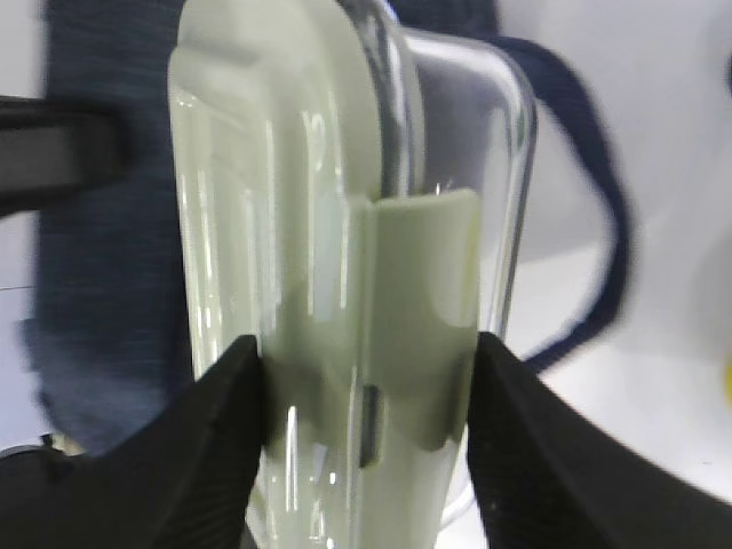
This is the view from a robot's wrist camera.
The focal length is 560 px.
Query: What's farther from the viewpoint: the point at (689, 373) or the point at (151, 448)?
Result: The point at (689, 373), it's more distant.
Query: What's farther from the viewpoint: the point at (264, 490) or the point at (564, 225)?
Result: The point at (564, 225), it's more distant.
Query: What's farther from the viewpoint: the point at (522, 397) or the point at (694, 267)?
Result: The point at (694, 267), it's more distant.
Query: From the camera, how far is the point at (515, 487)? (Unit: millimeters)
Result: About 86 mm from the camera.
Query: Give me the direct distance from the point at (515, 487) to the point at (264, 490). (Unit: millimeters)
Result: Roughly 58 mm in a straight line.
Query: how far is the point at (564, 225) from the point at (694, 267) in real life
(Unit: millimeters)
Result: Straight line: 65 mm.
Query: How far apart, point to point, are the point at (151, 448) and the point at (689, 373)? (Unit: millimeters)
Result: The distance is about 263 mm.
